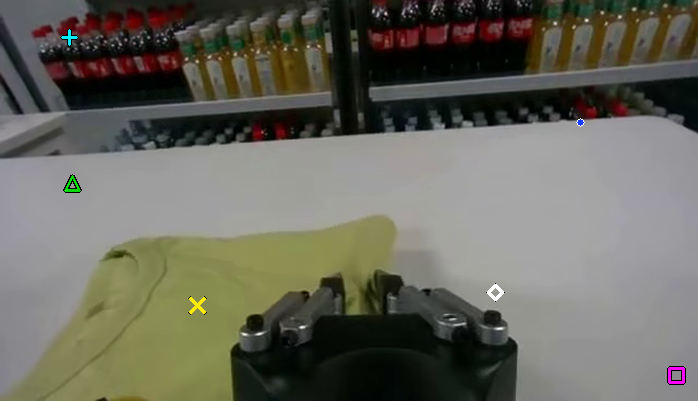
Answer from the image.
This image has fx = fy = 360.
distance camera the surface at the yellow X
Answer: 29.1 centimetres
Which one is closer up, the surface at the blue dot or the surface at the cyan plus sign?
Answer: the surface at the blue dot
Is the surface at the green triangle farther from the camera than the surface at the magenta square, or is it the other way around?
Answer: the surface at the green triangle
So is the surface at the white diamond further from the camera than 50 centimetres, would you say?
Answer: no
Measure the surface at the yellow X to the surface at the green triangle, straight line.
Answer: 38.1 centimetres
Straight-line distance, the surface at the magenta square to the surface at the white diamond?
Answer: 11.0 centimetres
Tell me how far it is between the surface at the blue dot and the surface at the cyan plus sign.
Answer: 131.3 centimetres
